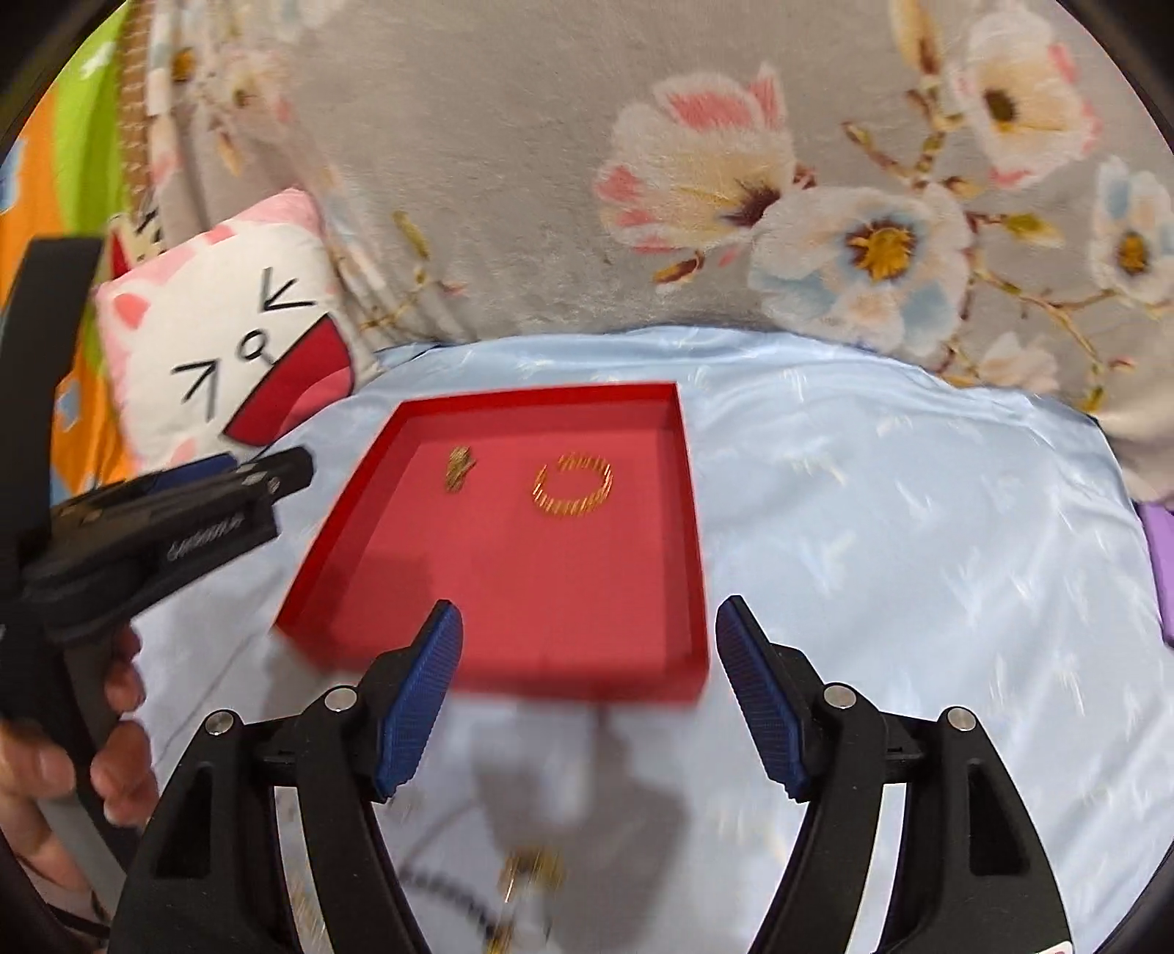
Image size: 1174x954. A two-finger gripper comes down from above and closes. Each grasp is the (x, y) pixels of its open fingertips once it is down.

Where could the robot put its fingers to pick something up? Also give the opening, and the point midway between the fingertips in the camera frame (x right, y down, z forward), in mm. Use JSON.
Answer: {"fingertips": [[442, 467], [478, 470]], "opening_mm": 36, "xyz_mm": [-108, -21, 367]}

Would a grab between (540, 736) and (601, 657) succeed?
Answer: Yes

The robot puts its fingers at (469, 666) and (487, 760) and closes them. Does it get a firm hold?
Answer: No

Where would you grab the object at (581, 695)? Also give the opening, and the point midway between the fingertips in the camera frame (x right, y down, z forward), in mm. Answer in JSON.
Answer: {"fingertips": [[613, 651], [635, 745]], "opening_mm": 52, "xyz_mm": [17, 98, 205]}

